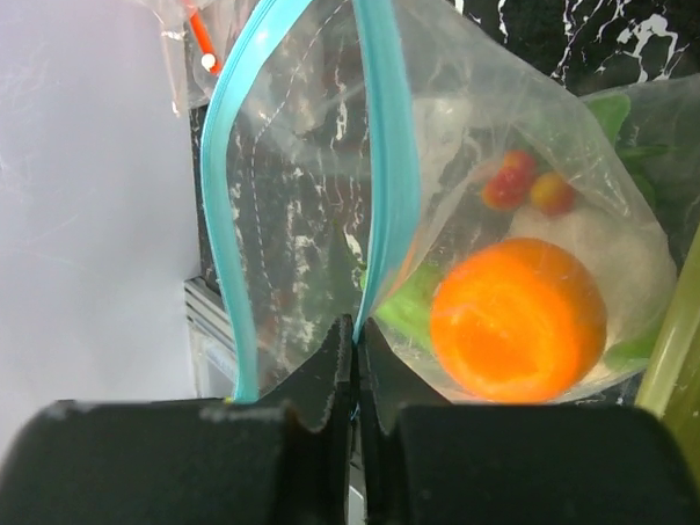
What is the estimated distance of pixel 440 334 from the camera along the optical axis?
0.227 meters

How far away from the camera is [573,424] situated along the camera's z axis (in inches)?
1.30

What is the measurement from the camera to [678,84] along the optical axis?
248mm

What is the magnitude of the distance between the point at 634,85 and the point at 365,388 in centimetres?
27.3

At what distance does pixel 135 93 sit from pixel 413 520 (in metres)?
0.691

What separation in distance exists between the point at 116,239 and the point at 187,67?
0.880 ft

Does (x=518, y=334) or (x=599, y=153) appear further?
(x=599, y=153)

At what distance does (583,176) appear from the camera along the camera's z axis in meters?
0.269

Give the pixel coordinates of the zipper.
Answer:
(386, 157)

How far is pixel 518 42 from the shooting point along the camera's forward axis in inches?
11.88

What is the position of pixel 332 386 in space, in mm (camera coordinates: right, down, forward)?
(-3, 24, 87)

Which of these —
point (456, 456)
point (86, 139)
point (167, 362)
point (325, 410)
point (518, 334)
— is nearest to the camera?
point (456, 456)

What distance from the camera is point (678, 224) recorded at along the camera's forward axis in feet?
0.859

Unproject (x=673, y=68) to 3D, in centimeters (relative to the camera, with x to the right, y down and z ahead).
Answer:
(18.1, -10.8, 24.8)

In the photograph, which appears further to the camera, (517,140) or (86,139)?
(86,139)

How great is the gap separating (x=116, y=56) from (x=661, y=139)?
60.3cm

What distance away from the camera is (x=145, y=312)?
74.7 cm

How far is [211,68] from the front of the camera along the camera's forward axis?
0.501m
